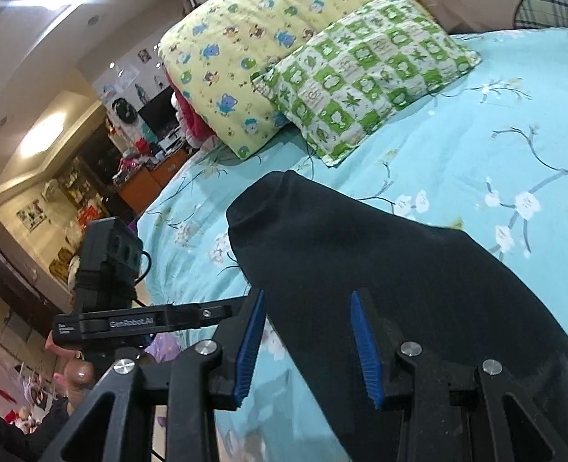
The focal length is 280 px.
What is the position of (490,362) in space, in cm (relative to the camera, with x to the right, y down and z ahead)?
(6.3, 4.2, 6.2)

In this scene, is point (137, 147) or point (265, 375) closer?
point (265, 375)

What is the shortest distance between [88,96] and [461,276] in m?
4.79

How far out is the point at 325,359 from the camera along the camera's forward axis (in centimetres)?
20.1

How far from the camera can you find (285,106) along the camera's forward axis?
442 mm

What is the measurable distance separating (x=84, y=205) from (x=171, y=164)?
11.320ft

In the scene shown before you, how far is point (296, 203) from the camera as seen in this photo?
33.4 centimetres

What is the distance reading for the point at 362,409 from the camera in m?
0.16

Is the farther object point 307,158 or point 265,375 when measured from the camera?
point 307,158

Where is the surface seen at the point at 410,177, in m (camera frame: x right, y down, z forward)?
(0.143, -0.060, 0.290)

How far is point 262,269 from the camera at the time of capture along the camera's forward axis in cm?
31.0

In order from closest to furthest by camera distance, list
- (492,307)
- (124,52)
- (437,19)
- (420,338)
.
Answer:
(492,307), (420,338), (437,19), (124,52)

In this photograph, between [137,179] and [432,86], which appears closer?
[432,86]

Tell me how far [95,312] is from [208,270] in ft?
0.78

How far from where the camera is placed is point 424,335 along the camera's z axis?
16.4 centimetres

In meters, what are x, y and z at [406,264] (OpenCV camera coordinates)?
(0.098, 0.027, 0.208)

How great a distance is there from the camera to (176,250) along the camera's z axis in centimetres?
47.9

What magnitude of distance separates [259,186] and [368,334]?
309mm

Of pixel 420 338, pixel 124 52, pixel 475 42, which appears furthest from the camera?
pixel 124 52

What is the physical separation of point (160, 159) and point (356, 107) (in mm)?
2439

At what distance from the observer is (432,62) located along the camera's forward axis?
344 millimetres

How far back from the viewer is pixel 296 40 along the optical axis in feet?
1.43

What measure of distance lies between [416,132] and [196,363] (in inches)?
14.75
